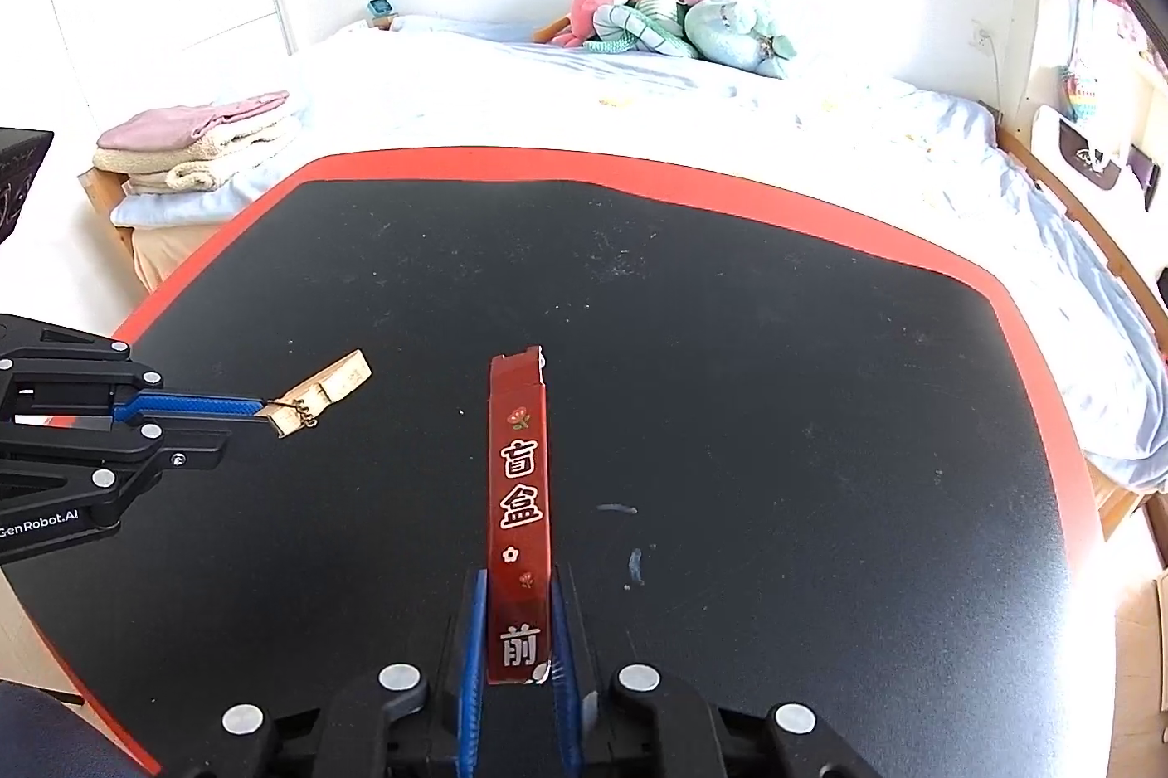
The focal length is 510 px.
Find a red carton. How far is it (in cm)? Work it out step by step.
Pixel: (519, 483)
Endpoints: (487, 515), (549, 515)
Size in pixels = 549 − 487 = 62 px
Real size ≈ 1.6 cm
Distance = focal length × real size ÷ size in pixels = 510 × 1.6 ÷ 62 = 13.2 cm
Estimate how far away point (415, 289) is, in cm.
29.9
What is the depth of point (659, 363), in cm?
24.4
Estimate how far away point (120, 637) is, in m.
0.183
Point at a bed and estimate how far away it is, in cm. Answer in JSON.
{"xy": [678, 109], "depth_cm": 63.8}
